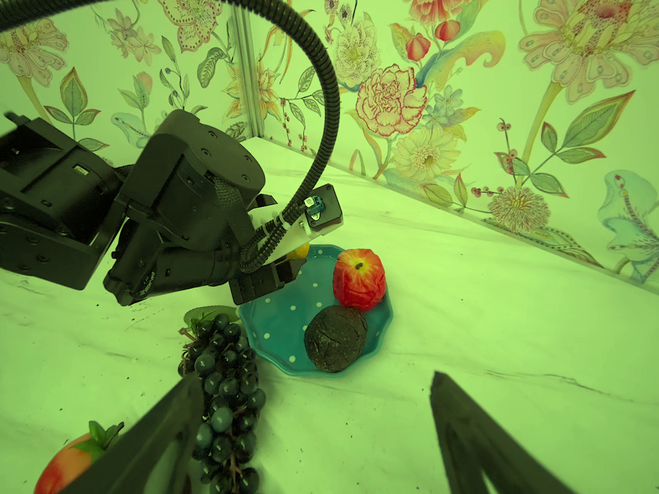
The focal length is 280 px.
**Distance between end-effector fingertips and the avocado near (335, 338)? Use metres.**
0.189 m

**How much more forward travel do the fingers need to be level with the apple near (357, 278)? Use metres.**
0.209 m

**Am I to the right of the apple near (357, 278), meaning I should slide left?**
no

